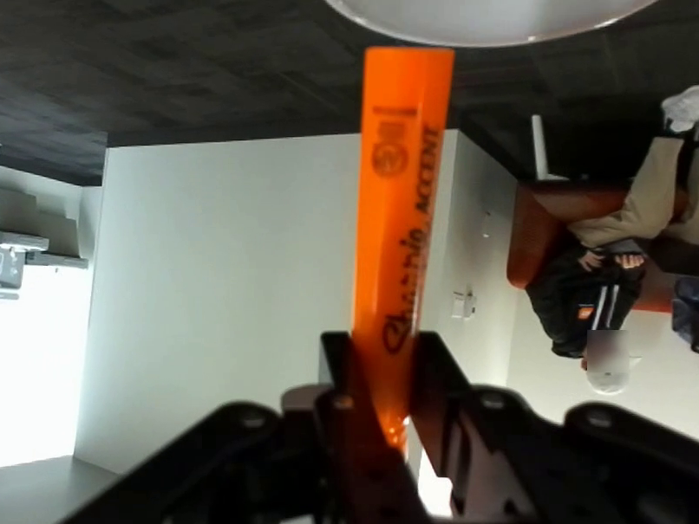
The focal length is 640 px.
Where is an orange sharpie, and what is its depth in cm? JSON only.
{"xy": [406, 98], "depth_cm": 12.7}
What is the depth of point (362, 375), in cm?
14.2
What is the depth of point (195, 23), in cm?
241.8
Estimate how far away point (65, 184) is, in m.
6.155
